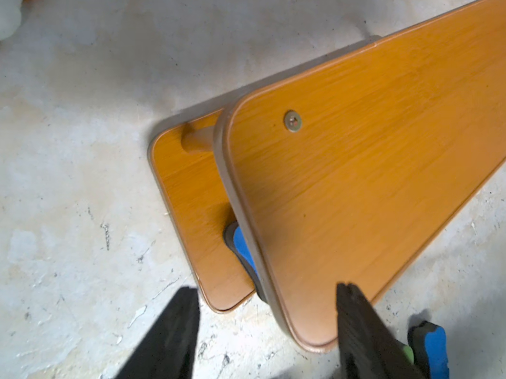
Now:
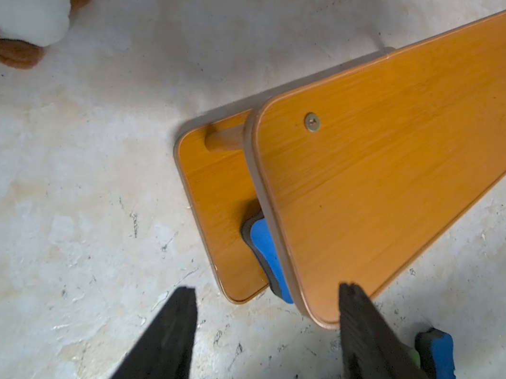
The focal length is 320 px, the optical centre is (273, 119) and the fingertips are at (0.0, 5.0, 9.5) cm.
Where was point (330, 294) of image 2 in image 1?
[318, 312]
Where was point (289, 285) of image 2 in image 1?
[272, 305]
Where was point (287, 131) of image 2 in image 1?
[265, 132]
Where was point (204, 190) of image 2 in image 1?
[182, 194]
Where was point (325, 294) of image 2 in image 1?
[311, 315]
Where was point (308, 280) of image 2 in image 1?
[292, 301]
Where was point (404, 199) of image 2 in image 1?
[397, 201]
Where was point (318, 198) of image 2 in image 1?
[302, 207]
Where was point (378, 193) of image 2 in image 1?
[368, 196]
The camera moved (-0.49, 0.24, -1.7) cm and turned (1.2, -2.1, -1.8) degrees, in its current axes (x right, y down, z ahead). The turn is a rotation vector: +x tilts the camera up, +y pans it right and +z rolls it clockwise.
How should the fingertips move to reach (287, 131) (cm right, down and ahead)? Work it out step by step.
Match in image 1: (265, 132)
Lens distortion: small
With the camera's turn undone = (265, 132) rotated by (-1.2, 2.1, 1.8) degrees = (276, 139)
Disparity in x = 276 − 287 = -11 px
Pixels from centre = 276 − 273 = 3 px
Depth = (focal length × move right − pixels from centre × move ahead) ÷ disparity = (320 × (-0.49) − 3 × (-1.7)) ÷ (-11) = (-156.8 − (-5.1)) ÷ (-11) = -151.7 ÷ (-11) = 13.8 cm
Right of the camera = (x − centre x) × depth ÷ focal length = (287 − 273) × 13.8 ÷ 320 = 0.6 cm
Down from the camera = (y − centre y) × depth ÷ focal length = (131 − 119) × 13.8 ÷ 320 = 0.5 cm
Offset = (right, down, depth) − fingertips = (0.6, 0.5, 13.8) − (0.0, 5.0, 9.5) = (0.6, -4.5, 4.3) cm
Between the fingers? no
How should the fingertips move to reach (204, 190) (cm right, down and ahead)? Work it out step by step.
Match in image 1: (182, 194)
Lens distortion: small
With the camera's turn undone = (182, 194) rotated by (-1.2, 2.1, 1.8) degrees = (192, 198)
Disparity in x = 192 − 204 = -12 px
Pixels from centre = 192 − 273 = -81 px
Depth = (focal length × move right − pixels from centre × move ahead) ÷ disparity = (320 × (-0.49) − (-81) × (-1.7)) ÷ (-12) = (-156.8 − 137.7) ÷ (-12) = -294.5 ÷ (-12) = 24.5 cm
Right of the camera ≈ -5.3 cm
Down from the camera ≈ 5.1 cm
Offset = (right, down, depth) − fingertips = (-5.3, 5.1, 24.5) − (0.0, 5.0, 9.5) = (-5.3, 0.1, 15.0) cm
Between the fingers? no
